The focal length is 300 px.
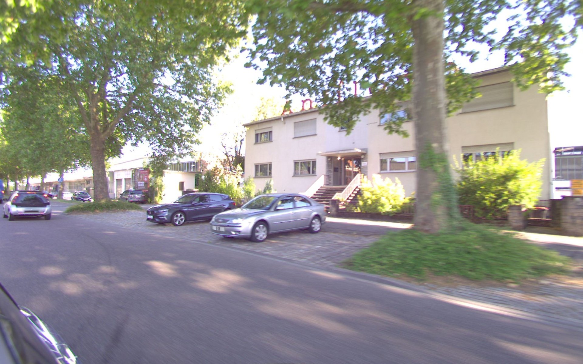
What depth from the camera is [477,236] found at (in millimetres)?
5670

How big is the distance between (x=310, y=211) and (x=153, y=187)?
87.2 feet

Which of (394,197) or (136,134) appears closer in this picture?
(394,197)

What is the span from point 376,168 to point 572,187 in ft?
36.2

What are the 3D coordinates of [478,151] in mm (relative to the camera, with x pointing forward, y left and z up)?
(21471, -13549, 2003)

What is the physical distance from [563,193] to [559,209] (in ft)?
9.44

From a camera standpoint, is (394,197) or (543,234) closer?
(543,234)

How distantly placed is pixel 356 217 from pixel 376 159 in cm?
677

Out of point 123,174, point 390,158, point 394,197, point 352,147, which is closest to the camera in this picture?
point 394,197

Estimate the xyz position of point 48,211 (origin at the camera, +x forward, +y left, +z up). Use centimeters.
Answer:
(1479, 1164, -144)

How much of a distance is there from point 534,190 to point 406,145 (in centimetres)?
839

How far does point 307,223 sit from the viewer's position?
10665mm

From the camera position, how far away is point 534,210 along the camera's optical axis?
11.7m

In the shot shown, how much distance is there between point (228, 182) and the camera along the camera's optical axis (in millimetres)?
24396

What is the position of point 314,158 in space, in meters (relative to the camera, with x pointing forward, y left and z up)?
(24.51, -2.24, 1.75)

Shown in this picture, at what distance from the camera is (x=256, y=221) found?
351 inches

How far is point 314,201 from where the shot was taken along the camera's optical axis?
11112 millimetres

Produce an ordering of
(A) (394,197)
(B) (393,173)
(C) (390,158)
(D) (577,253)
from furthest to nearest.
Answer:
(C) (390,158)
(B) (393,173)
(A) (394,197)
(D) (577,253)

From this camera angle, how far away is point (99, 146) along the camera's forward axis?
21.5 m

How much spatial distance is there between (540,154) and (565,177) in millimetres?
1438

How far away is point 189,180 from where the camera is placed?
3734cm

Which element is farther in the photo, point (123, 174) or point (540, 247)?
point (123, 174)

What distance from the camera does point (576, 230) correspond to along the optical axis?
1043 cm
